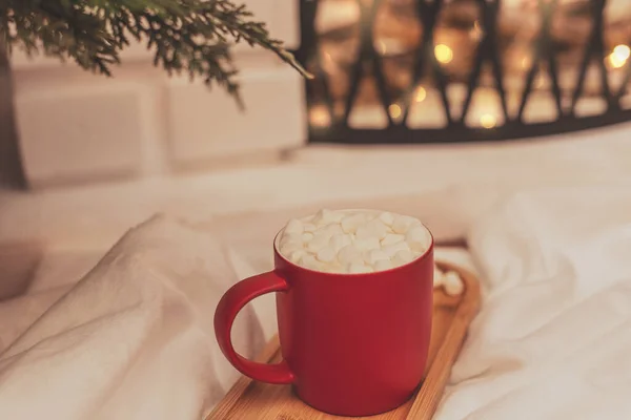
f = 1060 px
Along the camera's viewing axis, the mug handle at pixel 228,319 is 0.569 metres out.
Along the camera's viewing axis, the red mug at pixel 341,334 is 0.572 metres out.
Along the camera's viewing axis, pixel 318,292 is 0.566 metres out.
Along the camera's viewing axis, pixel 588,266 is 0.702 metres out.
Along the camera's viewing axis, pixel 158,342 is 0.607 metres out.
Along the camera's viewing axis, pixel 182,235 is 0.699 metres out.
